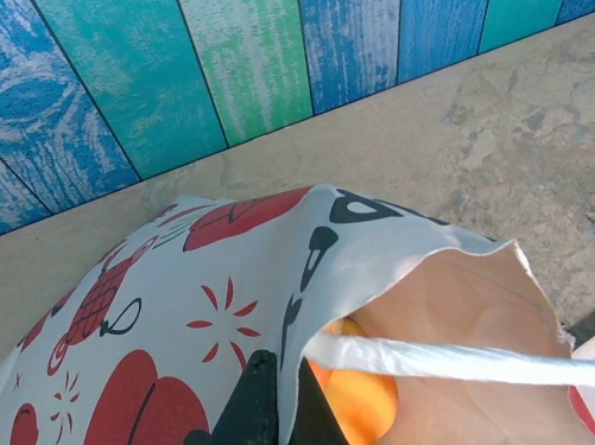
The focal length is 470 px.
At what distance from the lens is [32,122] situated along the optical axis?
37.3cm

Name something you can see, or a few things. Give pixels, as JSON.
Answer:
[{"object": "paper bag", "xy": [166, 332]}]

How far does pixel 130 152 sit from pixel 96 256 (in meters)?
0.10

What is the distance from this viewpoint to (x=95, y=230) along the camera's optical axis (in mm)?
416

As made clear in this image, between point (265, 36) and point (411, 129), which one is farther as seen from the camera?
point (411, 129)

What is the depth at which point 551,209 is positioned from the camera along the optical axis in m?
0.38

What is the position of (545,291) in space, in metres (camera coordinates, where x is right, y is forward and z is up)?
(0.179, 0.342, -0.050)

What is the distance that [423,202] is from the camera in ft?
1.29

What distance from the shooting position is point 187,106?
41.7 cm

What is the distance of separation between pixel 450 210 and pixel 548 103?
0.502 feet

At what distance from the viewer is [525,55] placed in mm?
471

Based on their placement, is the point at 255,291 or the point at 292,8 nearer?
the point at 255,291

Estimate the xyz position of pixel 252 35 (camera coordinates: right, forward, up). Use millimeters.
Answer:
(-38, 388, 159)

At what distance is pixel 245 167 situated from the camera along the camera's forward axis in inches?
17.12

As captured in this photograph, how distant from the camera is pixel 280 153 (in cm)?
43.9

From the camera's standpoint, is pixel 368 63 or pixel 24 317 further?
pixel 368 63

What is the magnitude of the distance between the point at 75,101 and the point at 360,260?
35.5cm
